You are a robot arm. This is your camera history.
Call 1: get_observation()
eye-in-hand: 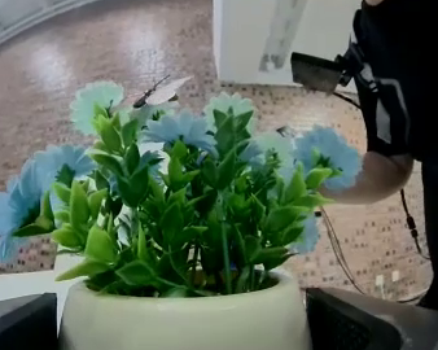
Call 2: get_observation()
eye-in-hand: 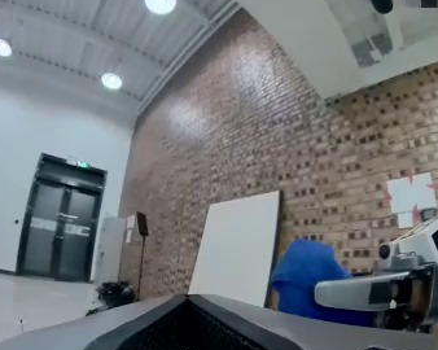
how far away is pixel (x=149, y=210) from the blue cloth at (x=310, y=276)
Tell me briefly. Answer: Straight line: 12.1 ft.
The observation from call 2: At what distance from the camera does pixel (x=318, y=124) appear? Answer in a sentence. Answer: The camera is 5.6 ft from pixel (x=318, y=124).
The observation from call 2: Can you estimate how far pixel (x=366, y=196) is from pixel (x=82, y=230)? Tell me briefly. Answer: roughly 19.2 ft
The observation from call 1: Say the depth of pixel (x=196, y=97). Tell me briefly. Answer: Roughly 6.5 ft.
